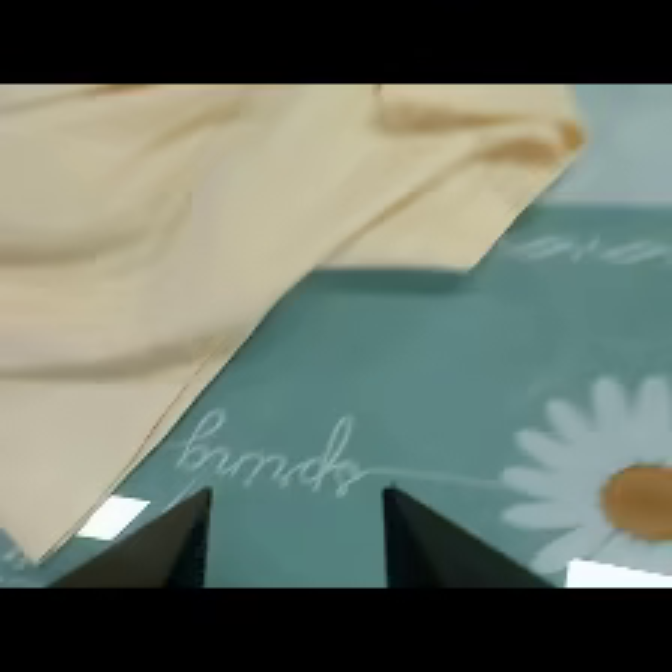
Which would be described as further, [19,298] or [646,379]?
[19,298]

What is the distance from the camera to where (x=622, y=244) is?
27.3 centimetres

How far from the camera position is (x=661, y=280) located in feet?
0.891

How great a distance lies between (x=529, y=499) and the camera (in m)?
0.308

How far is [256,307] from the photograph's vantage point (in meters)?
0.324

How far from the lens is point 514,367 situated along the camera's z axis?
295 mm

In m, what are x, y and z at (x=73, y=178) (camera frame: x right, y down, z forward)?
(-0.106, -0.095, 0.334)

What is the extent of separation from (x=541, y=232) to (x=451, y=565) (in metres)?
0.182

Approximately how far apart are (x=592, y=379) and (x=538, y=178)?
86 mm

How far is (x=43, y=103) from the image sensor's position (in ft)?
1.075

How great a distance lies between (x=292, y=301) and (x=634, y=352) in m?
0.146

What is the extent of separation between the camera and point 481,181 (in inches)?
11.16

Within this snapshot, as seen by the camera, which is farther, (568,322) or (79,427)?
(79,427)

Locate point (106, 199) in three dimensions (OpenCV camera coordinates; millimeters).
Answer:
(-89, -85, 332)

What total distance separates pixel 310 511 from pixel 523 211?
0.172 m

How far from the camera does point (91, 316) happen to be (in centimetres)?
35.2

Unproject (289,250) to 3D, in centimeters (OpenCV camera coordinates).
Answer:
(-0.1, -5.6, 31.2)

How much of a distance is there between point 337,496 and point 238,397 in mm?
69

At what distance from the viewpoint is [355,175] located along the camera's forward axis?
0.297m

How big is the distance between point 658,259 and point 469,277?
0.072m
